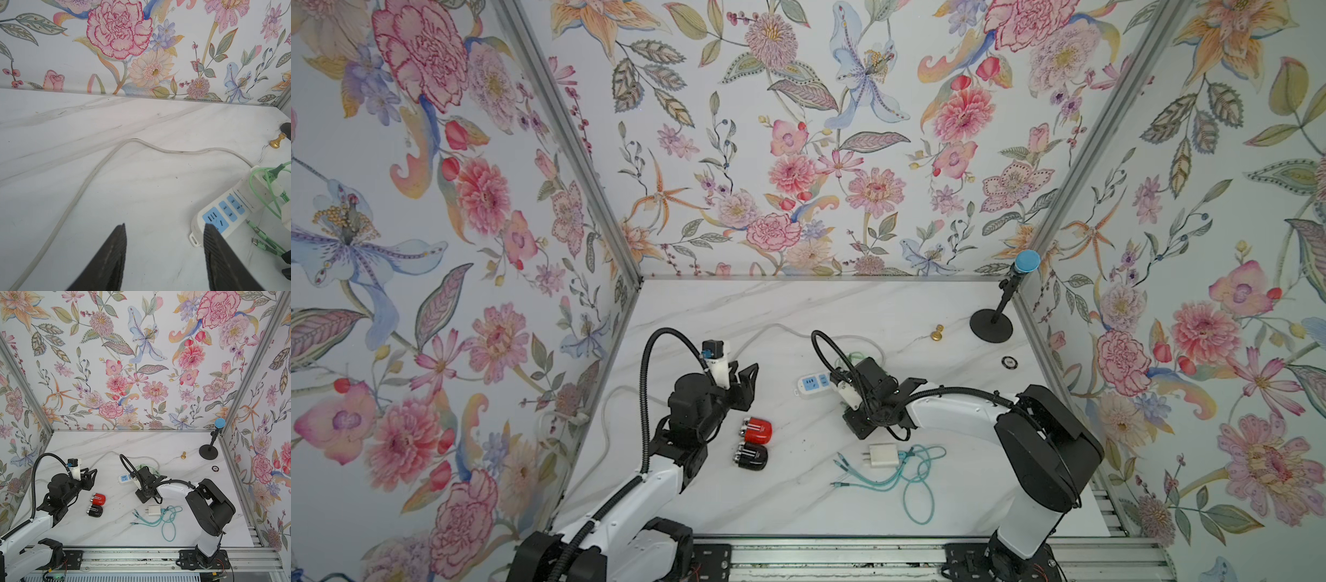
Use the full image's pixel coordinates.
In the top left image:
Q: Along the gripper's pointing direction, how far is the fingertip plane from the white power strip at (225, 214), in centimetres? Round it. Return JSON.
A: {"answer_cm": 13}
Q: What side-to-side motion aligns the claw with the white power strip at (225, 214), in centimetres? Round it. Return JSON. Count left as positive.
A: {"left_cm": -10}
